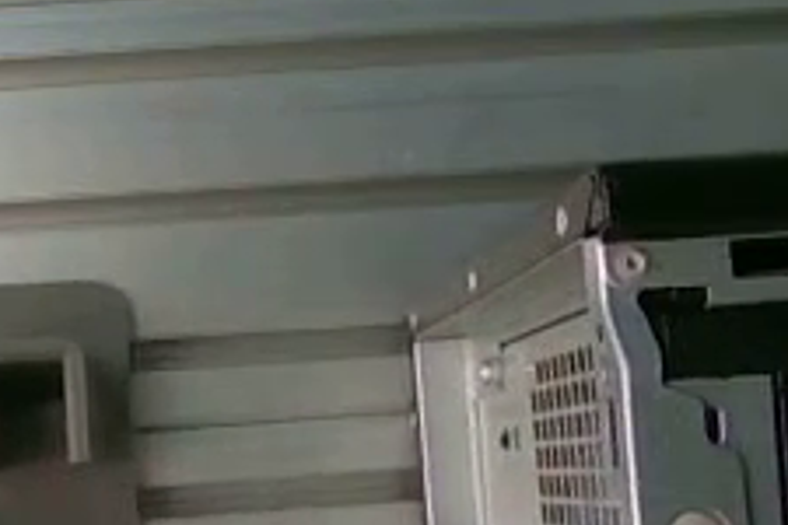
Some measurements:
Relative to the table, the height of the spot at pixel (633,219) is 17 cm.
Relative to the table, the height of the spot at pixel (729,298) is 17 cm.
